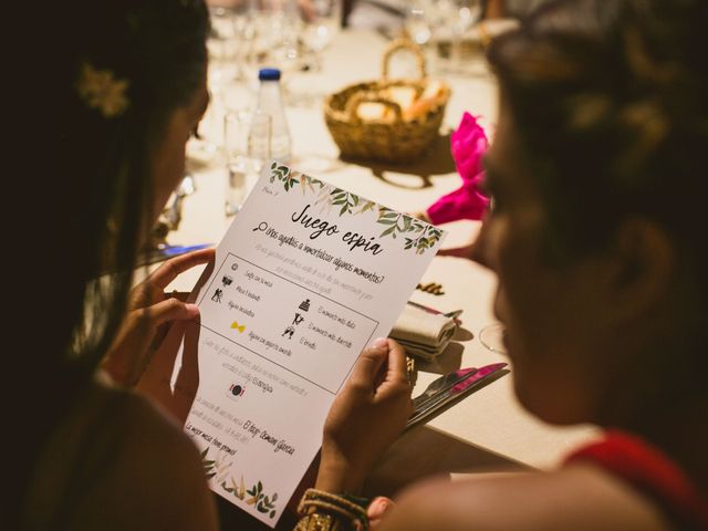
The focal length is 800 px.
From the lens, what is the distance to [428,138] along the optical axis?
161 centimetres

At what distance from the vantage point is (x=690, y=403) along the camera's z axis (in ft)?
1.73

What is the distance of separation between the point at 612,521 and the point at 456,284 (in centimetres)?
78

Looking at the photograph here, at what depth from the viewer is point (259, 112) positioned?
160cm

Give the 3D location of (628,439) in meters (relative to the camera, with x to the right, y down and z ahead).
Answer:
(0.17, 0.11, 0.48)

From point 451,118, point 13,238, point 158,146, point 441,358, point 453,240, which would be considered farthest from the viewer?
point 451,118

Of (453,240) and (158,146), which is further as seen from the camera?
(453,240)

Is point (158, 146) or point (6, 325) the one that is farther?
point (158, 146)

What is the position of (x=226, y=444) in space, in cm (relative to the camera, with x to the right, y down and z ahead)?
(-14, 20, 88)

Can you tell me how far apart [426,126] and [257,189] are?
2.09 feet

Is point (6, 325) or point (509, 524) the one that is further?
point (6, 325)

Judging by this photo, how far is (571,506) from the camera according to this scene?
45cm

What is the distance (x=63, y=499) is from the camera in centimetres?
60

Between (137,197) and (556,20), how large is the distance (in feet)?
1.22

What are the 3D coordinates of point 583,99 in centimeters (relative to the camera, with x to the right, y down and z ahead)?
(15, -11, 51)

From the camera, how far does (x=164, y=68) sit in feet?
2.37

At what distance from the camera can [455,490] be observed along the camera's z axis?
491 millimetres

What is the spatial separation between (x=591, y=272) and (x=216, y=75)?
1.59 meters

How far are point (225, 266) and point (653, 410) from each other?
1.96 feet

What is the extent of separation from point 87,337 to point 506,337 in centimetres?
39

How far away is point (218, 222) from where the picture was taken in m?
1.39

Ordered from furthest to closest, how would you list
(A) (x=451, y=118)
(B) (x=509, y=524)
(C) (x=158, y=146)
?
(A) (x=451, y=118) → (C) (x=158, y=146) → (B) (x=509, y=524)

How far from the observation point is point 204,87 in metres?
0.88
